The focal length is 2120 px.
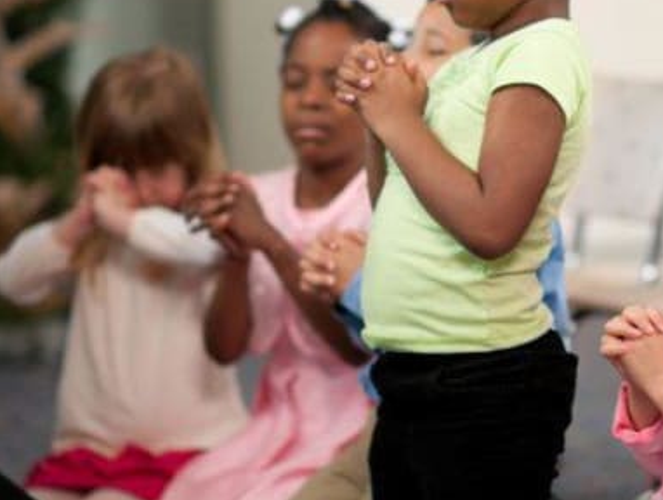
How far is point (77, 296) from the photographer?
3120 mm

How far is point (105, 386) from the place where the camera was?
3.05m

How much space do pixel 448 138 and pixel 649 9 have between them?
282 cm

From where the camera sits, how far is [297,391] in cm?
292

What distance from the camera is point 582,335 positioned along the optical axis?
3.12 m

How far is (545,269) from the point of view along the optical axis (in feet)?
8.24

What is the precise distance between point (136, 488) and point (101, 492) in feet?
0.16

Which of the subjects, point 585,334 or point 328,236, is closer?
point 328,236

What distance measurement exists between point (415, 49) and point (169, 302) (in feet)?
1.78

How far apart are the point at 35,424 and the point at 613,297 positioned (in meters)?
1.33

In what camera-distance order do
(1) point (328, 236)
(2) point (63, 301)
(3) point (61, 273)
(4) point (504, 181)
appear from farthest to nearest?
(2) point (63, 301), (3) point (61, 273), (1) point (328, 236), (4) point (504, 181)

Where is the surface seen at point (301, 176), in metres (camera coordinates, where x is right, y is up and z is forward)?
(-0.04, 0.10, 2.98)

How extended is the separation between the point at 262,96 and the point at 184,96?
1.90 m

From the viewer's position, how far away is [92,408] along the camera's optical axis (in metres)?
3.06

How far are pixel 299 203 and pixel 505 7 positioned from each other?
746 mm

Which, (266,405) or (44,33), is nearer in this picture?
(266,405)

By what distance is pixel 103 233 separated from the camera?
3090 millimetres

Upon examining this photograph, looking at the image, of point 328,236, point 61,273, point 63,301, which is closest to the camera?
point 328,236

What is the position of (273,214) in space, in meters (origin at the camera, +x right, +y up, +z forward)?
(-0.08, 0.05, 2.95)

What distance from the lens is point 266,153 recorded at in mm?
4907

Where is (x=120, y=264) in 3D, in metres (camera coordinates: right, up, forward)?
(-0.31, -0.02, 3.08)

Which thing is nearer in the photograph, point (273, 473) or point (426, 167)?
point (426, 167)

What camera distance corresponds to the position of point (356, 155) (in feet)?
9.55
